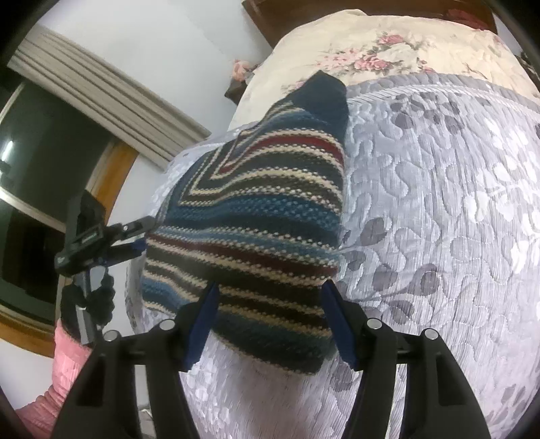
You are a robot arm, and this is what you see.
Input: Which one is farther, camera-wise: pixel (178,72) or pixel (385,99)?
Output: pixel (178,72)
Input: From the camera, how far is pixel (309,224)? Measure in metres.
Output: 0.142
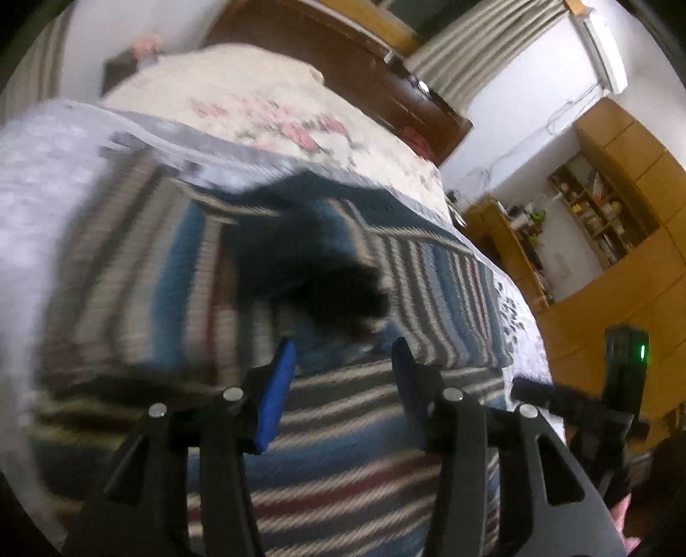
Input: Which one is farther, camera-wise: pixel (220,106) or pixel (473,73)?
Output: pixel (473,73)
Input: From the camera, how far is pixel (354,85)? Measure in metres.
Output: 1.263
